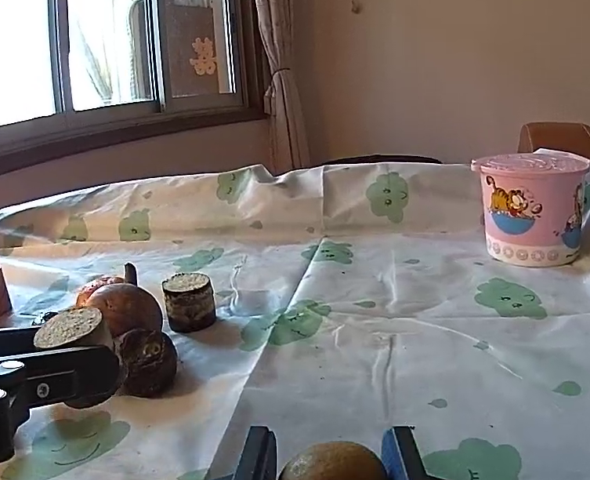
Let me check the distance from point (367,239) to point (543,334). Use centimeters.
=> 22.8 centimeters
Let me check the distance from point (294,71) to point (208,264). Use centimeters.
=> 230.9 centimeters
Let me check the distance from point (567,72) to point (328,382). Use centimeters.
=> 243.4 centimeters
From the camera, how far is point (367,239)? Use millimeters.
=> 457 millimeters
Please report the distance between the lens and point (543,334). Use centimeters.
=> 24.8 centimeters
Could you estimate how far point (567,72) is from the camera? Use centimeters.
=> 203.6 centimeters
